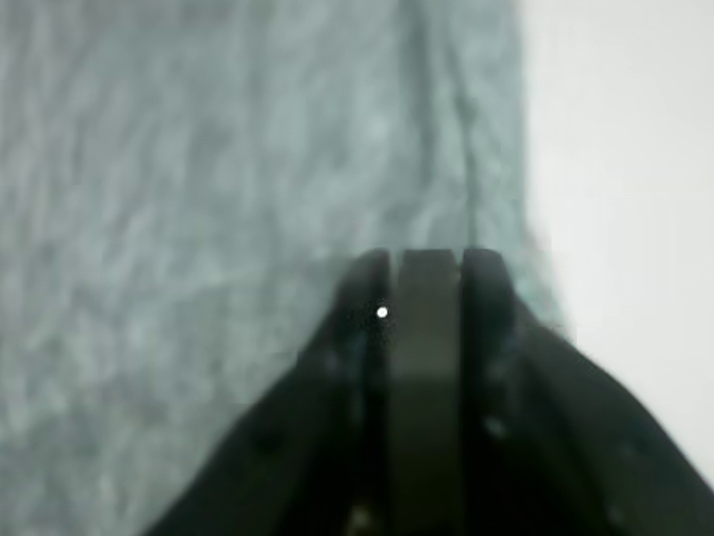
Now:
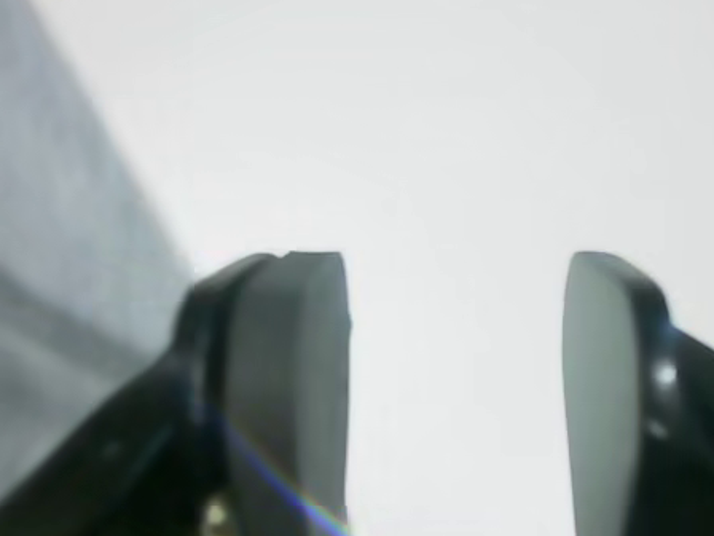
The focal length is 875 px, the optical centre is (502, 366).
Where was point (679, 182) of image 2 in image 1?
out of view
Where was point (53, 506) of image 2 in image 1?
on the gripper
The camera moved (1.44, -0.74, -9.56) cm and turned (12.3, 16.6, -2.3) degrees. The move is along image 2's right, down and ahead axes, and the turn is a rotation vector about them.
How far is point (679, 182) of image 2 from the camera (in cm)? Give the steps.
In image 1: out of view, so can't triangulate
Estimated depth ≈ 26.2 cm
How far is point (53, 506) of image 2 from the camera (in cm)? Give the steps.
In image 1: it moves with the camera, so can't triangulate
Estimated depth ≈ 7.2 cm
